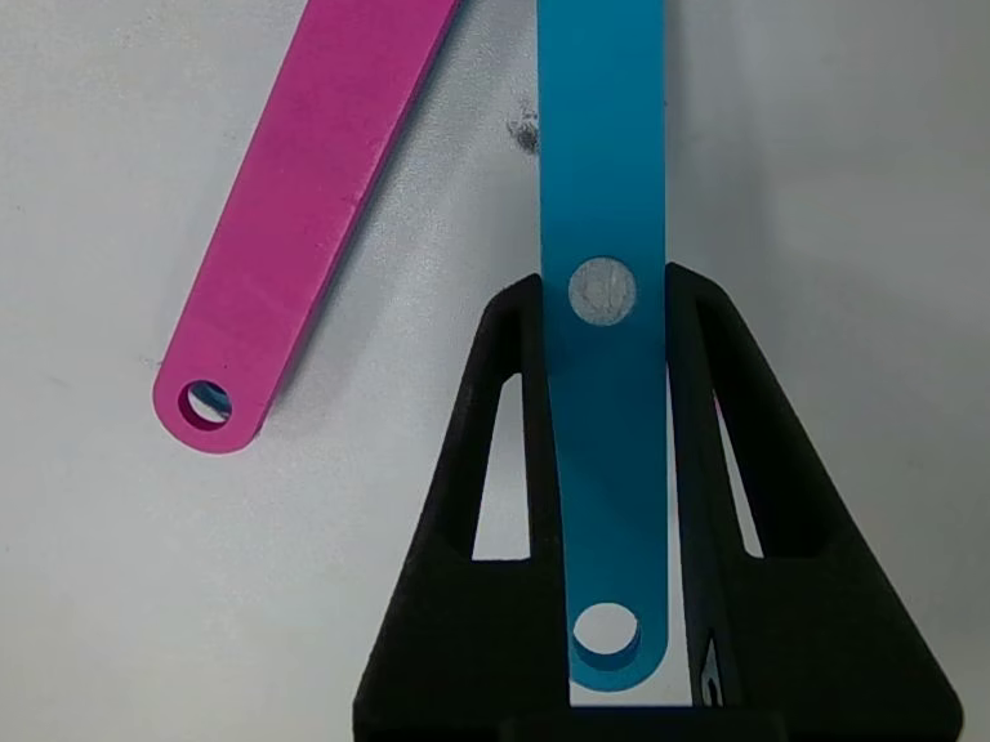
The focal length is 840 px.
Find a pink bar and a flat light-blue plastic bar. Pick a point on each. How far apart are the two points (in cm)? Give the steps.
Pink bar: at (338, 148), depth: about 13.0 cm
Flat light-blue plastic bar: at (602, 121), depth: about 12.2 cm
Difference across the image: about 4.0 cm
Depth difference = 13.0 - 12.2 = 0.8 cm
Straight-line distance = sqrt(difference across the image^2 + depth difference^2) = sqrt(4.0^2 + 0.8^2) = 4.1 cm
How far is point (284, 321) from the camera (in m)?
0.141
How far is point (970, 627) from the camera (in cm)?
16.3
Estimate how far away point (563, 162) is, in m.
0.124
